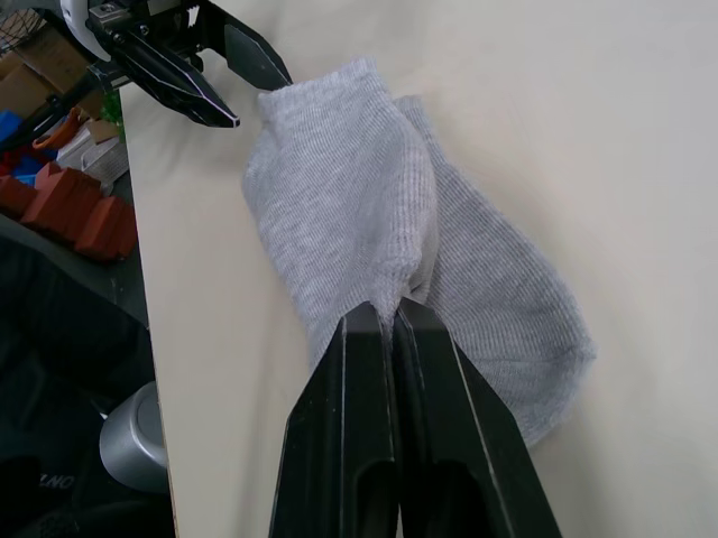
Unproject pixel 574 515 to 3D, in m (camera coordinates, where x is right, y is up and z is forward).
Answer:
(0.052, -0.061, 0.105)

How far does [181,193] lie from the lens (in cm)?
26.7

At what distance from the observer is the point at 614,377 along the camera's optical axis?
111mm

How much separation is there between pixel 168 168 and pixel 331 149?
168mm

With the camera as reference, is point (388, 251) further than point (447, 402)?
Yes

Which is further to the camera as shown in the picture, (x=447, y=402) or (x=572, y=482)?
(x=572, y=482)

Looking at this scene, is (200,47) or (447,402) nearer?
(447,402)

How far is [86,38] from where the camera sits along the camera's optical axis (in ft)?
0.729

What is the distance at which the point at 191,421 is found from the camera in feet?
0.590

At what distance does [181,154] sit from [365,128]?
0.585 feet

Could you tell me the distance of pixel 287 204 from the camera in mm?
172

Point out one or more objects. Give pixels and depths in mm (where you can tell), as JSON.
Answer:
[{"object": "light grey socks", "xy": [370, 214], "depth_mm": 136}, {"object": "pale bench", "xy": [583, 124]}]

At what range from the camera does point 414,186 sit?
0.396 feet

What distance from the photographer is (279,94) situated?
0.191 m

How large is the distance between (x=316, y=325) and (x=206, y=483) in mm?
77

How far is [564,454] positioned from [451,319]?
0.043 metres

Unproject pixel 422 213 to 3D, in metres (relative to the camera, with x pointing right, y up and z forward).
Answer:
(0.016, 0.013, 0.113)

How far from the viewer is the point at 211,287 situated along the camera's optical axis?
213 millimetres
